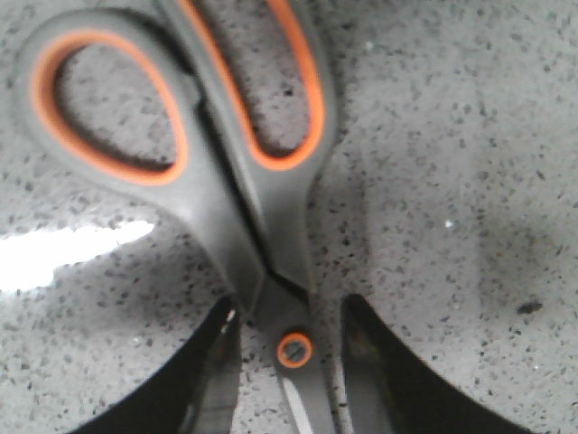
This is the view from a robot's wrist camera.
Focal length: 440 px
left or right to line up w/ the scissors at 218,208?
It's left for the scissors at 218,208.
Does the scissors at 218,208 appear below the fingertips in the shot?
No.
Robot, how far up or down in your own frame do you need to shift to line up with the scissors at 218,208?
A correction of 28 millimetres up.
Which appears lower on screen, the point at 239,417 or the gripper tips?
In the photo, the point at 239,417 appears lower than the gripper tips.
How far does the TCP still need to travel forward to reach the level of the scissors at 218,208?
16 millimetres ahead.
